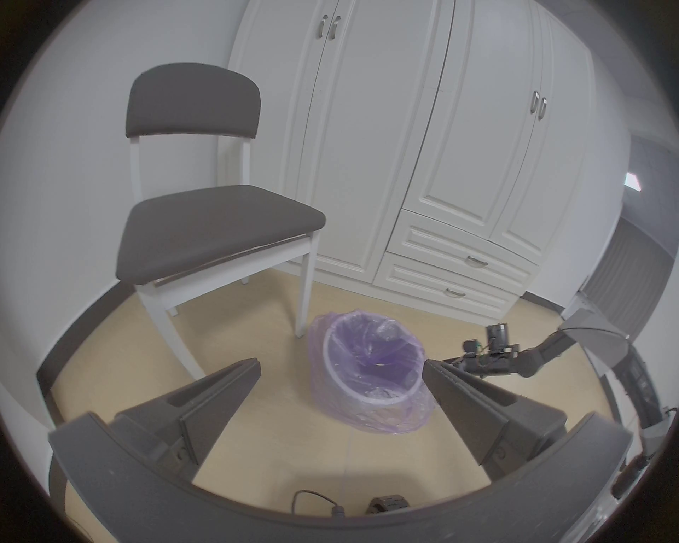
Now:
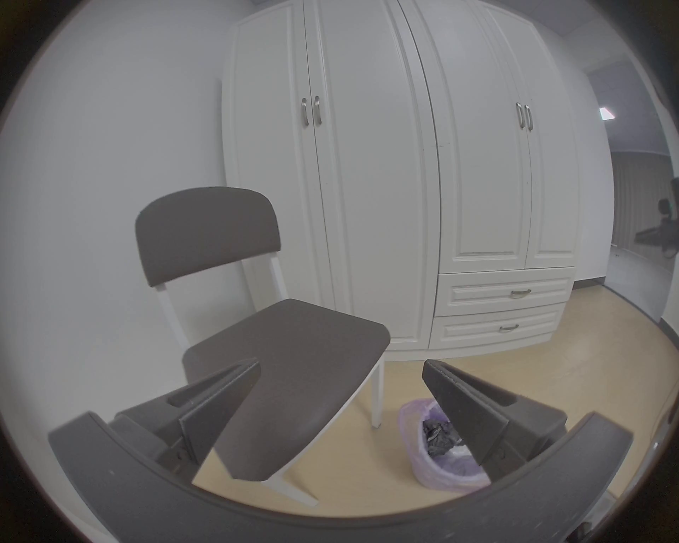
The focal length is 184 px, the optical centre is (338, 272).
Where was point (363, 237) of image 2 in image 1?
[339, 148]
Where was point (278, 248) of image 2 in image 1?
[253, 136]
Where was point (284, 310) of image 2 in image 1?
[239, 189]
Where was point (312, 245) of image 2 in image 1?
[288, 146]
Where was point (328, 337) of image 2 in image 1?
[266, 207]
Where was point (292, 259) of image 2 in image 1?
[265, 155]
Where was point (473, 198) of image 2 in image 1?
[457, 149]
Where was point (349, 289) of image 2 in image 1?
[311, 198]
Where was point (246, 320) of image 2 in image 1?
[202, 190]
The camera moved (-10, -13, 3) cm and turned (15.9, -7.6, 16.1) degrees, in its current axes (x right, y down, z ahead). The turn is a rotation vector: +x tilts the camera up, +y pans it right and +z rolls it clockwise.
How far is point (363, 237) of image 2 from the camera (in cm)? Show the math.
Same point in image 1: (339, 148)
Lens distortion: too large to triangulate
Estimated depth: about 62.8 cm
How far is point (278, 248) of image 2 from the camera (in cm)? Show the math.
Same point in image 1: (253, 136)
Lens distortion: too large to triangulate
Estimated depth: about 56.7 cm
